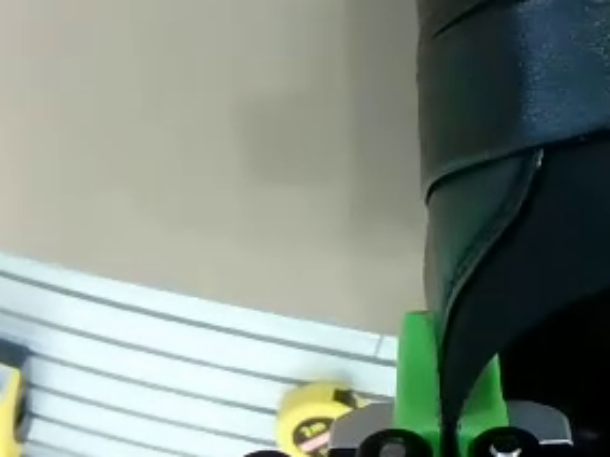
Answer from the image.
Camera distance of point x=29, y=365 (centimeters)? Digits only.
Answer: 50.9
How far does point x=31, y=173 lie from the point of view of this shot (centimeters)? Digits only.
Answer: 26.0
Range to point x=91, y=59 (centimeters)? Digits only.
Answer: 23.6
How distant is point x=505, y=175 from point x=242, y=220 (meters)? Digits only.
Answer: 0.166
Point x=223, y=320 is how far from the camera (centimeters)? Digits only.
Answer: 46.9
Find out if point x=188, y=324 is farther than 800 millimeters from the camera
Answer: No
